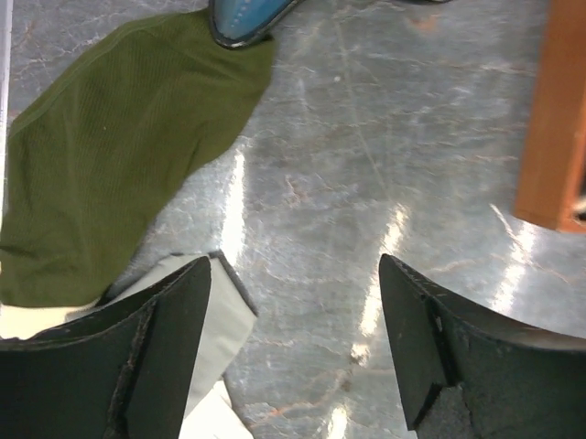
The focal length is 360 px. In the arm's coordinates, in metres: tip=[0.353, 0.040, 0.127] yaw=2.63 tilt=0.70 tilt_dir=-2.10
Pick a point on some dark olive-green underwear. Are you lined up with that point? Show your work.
Dark olive-green underwear: at (156, 101)
Going straight down, the gripper lands at: (293, 218)
Offset right in the picture ~ -0.084 m
Offset up in the picture ~ 0.079 m
Picture right, in the arm's axes = (cos(yaw), sin(yaw)) = (cos(2.63), sin(2.63)) = (-0.872, 0.490)
Picture up, in the arm's axes = (-sin(yaw), cos(yaw)) = (-0.490, -0.872)
Move = offset right * picture right + offset up * picture up = -0.084 * (-0.872, 0.490) + 0.079 * (-0.490, -0.872) = (0.035, -0.110) m
Goal = tip + move = (0.353, 0.040) + (0.035, -0.110) = (0.388, -0.070) m
Length of the move = sqrt(0.035**2 + (-0.110)**2) = 0.115 m
Lined up (within 0.02 m)? 0.115 >= 0.02, so no
